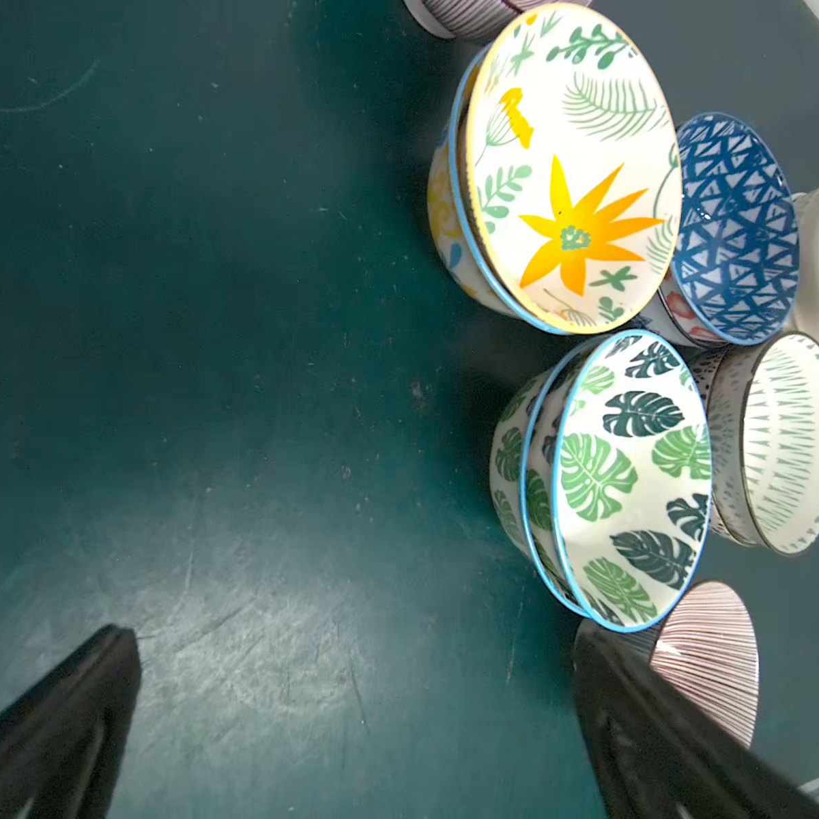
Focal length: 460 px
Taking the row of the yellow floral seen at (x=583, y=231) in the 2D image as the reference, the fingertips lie below it.
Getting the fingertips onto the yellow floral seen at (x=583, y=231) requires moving 11.3 centimeters right, 5.4 centimeters up and 17.8 centimeters forward.
